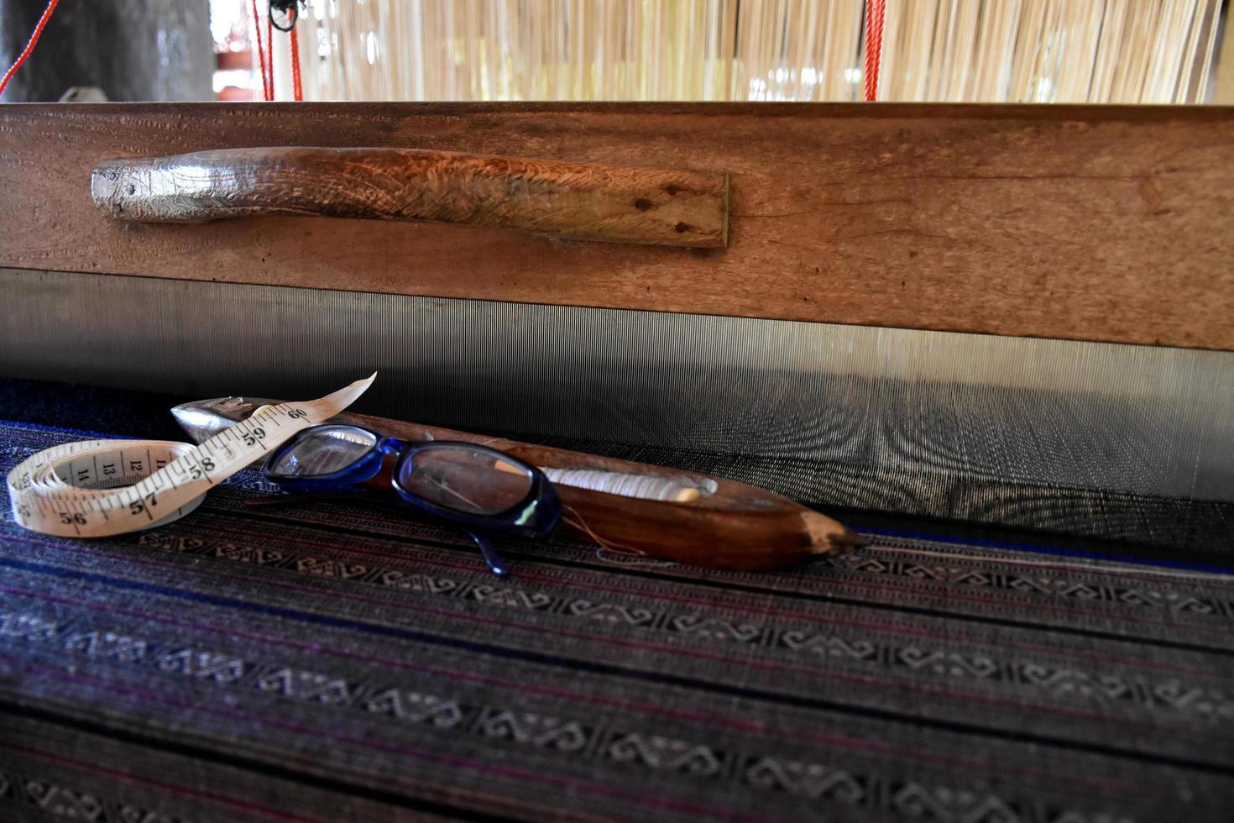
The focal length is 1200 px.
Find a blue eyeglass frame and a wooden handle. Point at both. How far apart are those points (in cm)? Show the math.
Blue eyeglass frame: at (370, 463), depth: about 51.6 cm
Wooden handle: at (421, 192), depth: about 54.4 cm
Gap across the image: about 12.2 cm
Depth gap = 54.4 - 51.6 = 2.8 cm
Straight-line distance = sqrt(gap across the image^2 + depth gap^2) = sqrt(12.2^2 + 2.8^2) = 12.5 cm
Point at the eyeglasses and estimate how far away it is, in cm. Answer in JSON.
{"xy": [420, 480], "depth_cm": 50.3}
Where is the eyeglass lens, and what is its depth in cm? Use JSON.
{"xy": [464, 479], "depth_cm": 49.9}
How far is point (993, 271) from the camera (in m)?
0.53
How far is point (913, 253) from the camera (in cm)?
54.2
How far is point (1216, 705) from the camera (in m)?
0.39
